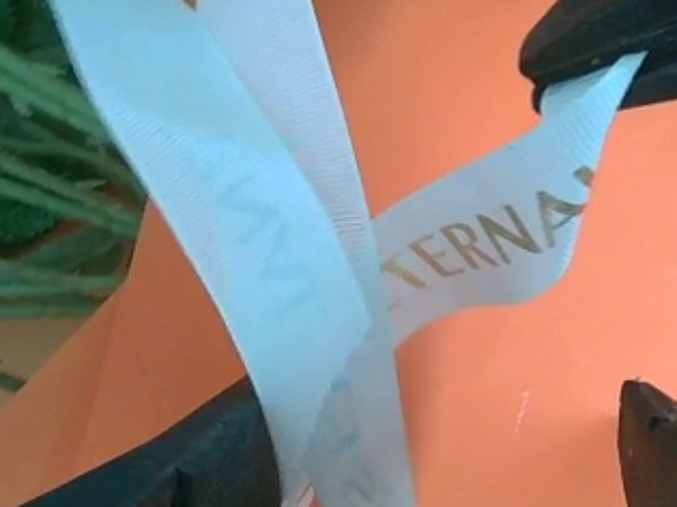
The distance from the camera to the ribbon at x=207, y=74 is 5.4 inches.
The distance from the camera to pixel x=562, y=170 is 4.5 inches.
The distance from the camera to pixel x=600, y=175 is 7.7 inches.
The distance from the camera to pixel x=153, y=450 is 4.3 inches.
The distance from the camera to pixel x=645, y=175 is 7.8 inches.
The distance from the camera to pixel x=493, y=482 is 7.6 inches.
